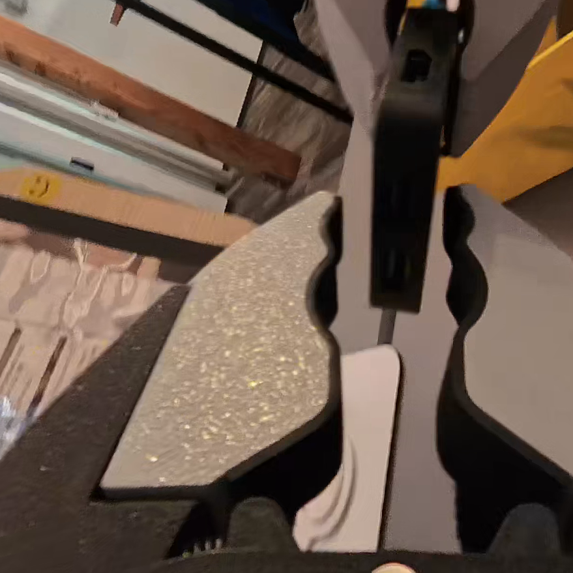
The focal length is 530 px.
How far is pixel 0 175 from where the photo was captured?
428 millimetres

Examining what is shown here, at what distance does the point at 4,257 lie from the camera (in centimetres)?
39.9

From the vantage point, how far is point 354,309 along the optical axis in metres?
0.550

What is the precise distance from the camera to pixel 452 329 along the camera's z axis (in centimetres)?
39.7
